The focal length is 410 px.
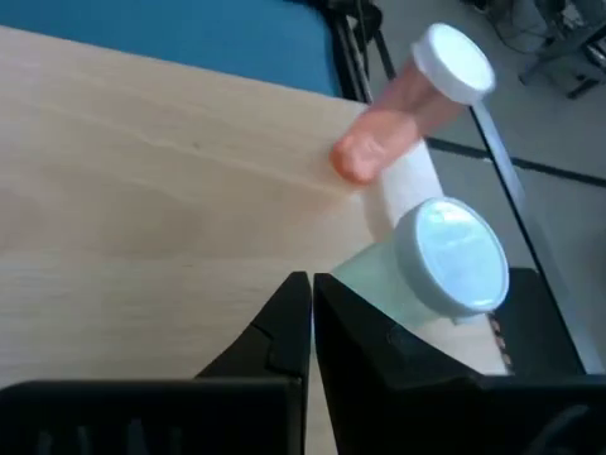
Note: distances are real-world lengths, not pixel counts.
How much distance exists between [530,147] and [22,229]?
2.785 metres

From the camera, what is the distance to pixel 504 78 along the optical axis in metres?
2.724

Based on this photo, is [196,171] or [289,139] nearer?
[196,171]

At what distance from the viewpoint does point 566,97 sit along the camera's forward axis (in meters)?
3.060

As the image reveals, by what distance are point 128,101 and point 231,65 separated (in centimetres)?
26.8

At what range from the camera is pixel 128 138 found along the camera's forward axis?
0.431 feet

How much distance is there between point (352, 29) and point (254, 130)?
0.392 m

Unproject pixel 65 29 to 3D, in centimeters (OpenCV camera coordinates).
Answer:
(-18.8, -15.6, 31.0)

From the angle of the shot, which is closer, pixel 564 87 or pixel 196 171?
pixel 196 171

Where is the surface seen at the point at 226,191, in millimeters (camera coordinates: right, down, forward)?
(-27, -13, 141)

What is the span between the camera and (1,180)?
10.7 cm

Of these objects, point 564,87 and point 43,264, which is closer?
point 43,264

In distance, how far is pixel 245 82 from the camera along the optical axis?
167 mm

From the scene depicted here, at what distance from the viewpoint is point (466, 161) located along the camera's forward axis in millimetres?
2081

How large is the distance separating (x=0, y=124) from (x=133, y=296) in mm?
63

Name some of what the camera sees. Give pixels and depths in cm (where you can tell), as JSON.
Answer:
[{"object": "pale green bottle", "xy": [436, 260]}, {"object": "pink bottle", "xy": [390, 127], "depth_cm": 14.9}]

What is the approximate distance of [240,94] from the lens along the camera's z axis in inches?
6.42

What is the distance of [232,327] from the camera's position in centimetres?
12.3
